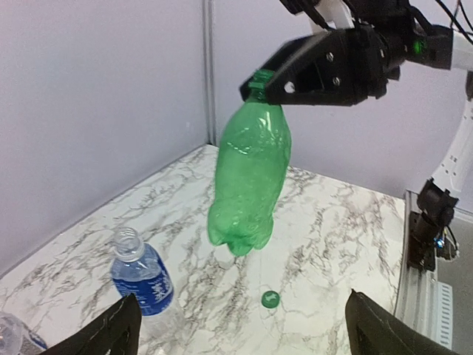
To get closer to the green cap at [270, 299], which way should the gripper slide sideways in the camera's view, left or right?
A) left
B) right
B
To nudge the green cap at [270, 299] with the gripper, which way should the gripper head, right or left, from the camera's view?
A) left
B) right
B
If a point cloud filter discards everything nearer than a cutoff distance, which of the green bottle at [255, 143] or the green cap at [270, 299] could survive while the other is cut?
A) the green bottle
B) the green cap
B
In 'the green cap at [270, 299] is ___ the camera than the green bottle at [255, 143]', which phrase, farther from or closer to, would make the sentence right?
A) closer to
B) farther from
B
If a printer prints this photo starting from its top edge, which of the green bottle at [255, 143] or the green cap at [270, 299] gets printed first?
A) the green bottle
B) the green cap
A
